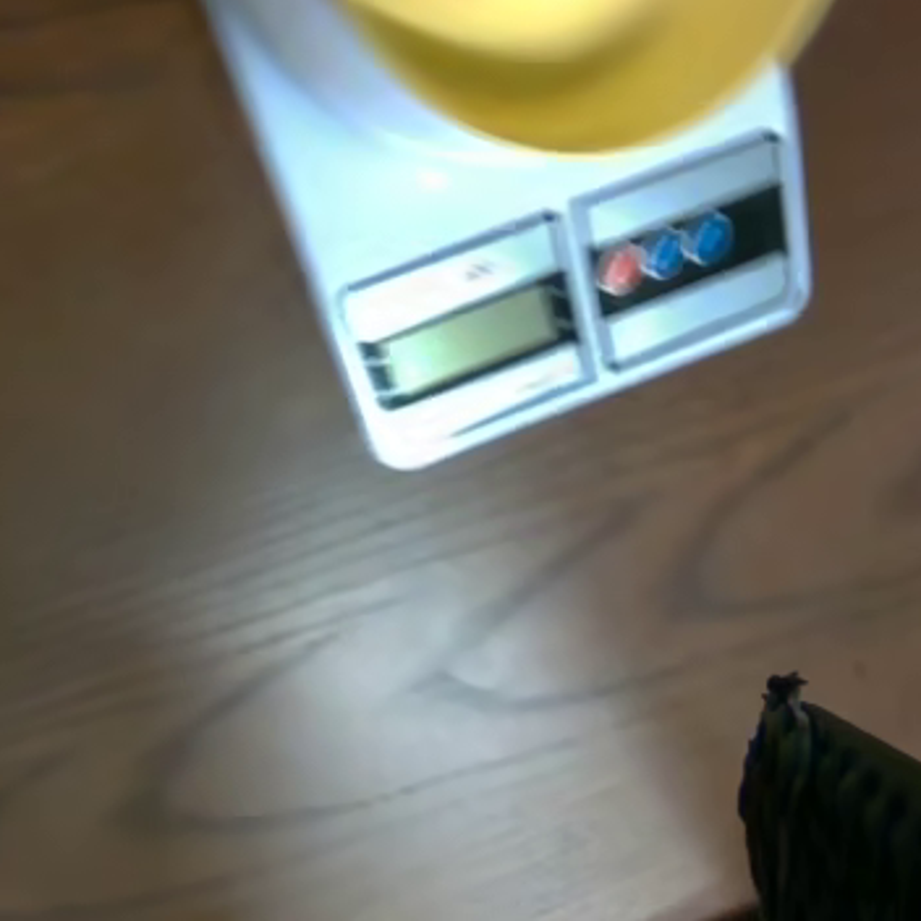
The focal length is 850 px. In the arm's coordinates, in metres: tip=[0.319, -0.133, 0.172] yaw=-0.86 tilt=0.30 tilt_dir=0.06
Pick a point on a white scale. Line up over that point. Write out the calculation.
White scale: pixel (532, 278)
Spot straight below the gripper: (243, 433)
Gap right in the picture ≈ 0.085 m
Gap up in the picture ≈ 0.050 m
Picture right, in the arm's axes = (cos(yaw), sin(yaw)) = (cos(-0.86), sin(-0.86)) = (0.652, -0.758)
Picture up, in the arm's axes = (-sin(yaw), cos(yaw)) = (0.758, 0.652)
Move = gap right × picture right + gap up × picture up = 0.085 × (0.652, -0.758) + 0.050 × (0.758, 0.652) = (0.093, -0.032) m
Goal = tip + move = (0.319, -0.133) + (0.093, -0.032) = (0.412, -0.165) m
Distance to move = √(0.093² + (-0.032)²) = 0.098 m
Lined up already (within 0.02 m)? 0.098 ≥ 0.02, so no
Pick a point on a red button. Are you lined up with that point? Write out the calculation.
Red button: pixel (624, 262)
Spot straight below the gripper: (243, 433)
Gap right in the picture ≈ 0.114 m
Gap up in the picture ≈ 0.055 m
Picture right, in the arm's axes = (cos(yaw), sin(yaw)) = (cos(-0.86), sin(-0.86)) = (0.652, -0.758)
Picture up, in the arm's axes = (-sin(yaw), cos(yaw)) = (0.758, 0.652)
Move = gap right × picture right + gap up × picture up = 0.114 × (0.652, -0.758) + 0.055 × (0.758, 0.652) = (0.116, -0.051) m
Goal = tip + move = (0.319, -0.133) + (0.116, -0.051) = (0.435, -0.184) m
Distance to move = √(0.116² + (-0.051)²) = 0.127 m
Lined up (within 0.02 m)? 0.127 ≥ 0.02, so no
